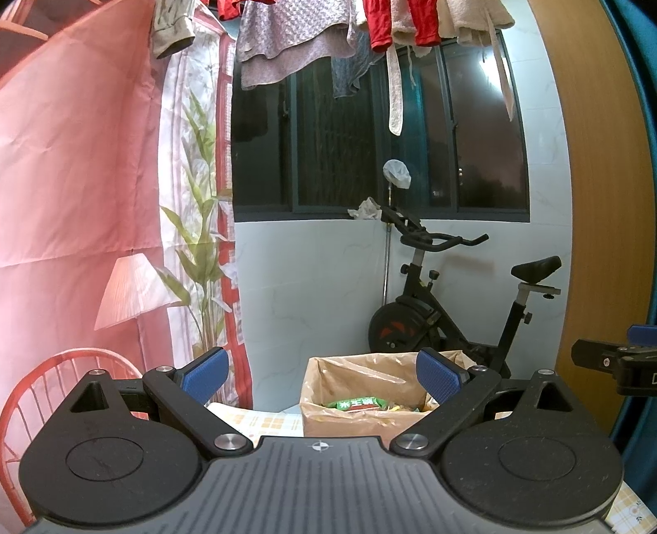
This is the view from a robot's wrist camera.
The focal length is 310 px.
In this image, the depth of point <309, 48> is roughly 0.881 m.
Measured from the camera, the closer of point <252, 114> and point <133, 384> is point <133, 384>.
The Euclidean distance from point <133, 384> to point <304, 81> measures 1.892 m.
